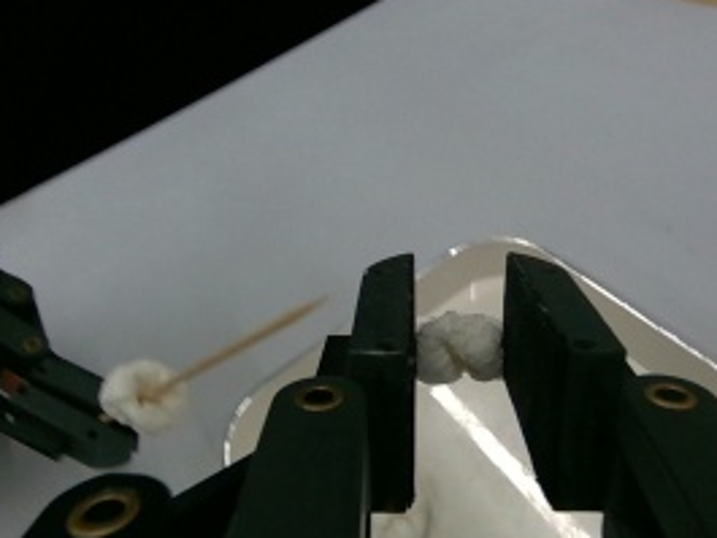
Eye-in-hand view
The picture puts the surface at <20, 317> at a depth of 9 in.
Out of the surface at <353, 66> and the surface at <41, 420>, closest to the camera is the surface at <41, 420>.
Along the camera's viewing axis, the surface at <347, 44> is 20 in out.
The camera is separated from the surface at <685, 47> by 13 in.
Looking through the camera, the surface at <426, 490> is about 8 in away.
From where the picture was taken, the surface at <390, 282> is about 4 in away.
